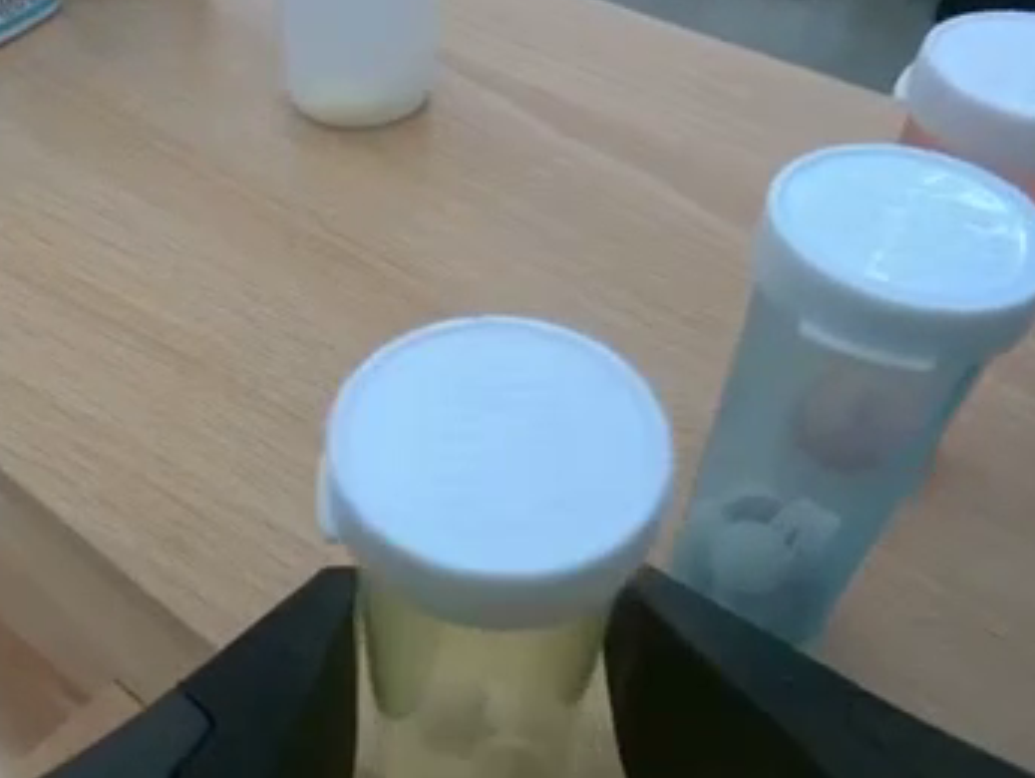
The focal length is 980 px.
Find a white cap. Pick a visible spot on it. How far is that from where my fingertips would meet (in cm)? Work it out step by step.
Where the fingertips would meet: pixel (488, 611), depth: about 10.9 cm
White cap: pixel (501, 462), depth: about 8.6 cm
Ahead = object depth - fingertip depth = 8.6 - 10.9 = -2.3 cm
Right of the fingertips: about -0.1 cm
Down from the fingertips: about -1.7 cm
Total distance = sqrt(ahead^2 + right^2 + down^2) = sqrt((-2.3)^2 + (-0.1)^2 + (-1.7)^2) = 2.9 cm
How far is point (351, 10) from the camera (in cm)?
20.1
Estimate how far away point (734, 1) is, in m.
2.143
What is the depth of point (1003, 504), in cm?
14.7
